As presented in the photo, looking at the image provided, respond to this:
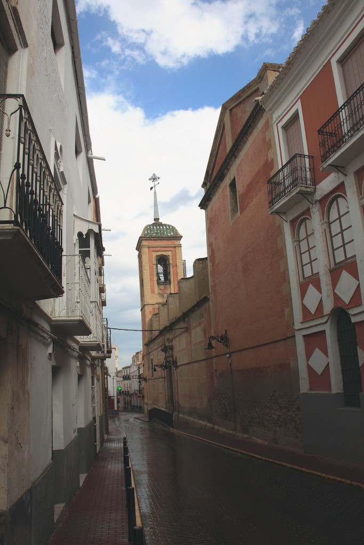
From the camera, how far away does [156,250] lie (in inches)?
1758

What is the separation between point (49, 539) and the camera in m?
6.13

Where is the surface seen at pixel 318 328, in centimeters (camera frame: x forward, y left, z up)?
(1142, -334, -136)

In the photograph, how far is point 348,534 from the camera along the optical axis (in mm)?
5719

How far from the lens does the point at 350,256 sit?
33.3ft

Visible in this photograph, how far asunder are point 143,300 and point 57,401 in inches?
1465

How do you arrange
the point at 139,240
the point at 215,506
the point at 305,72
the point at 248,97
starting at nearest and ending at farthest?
the point at 215,506, the point at 305,72, the point at 248,97, the point at 139,240

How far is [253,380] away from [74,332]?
30.3ft

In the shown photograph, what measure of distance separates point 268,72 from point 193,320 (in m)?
13.6

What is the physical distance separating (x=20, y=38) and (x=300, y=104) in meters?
8.86

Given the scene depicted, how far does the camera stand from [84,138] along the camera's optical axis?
46.4 feet

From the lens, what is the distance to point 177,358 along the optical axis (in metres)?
29.4

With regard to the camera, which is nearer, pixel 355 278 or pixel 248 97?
pixel 355 278

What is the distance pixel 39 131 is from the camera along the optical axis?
6602 mm

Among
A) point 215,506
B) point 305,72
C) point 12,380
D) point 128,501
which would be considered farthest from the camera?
point 305,72

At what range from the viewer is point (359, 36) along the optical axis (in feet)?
32.4

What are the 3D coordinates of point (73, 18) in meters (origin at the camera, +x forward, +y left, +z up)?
(10.06, 2.34, 5.48)

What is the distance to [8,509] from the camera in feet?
13.2

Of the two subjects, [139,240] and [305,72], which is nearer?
[305,72]

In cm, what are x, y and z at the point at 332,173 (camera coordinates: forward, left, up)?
(1070, -345, 228)

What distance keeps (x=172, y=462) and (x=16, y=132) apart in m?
10.9

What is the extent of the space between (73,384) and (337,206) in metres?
7.02

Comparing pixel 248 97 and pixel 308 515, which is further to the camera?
pixel 248 97
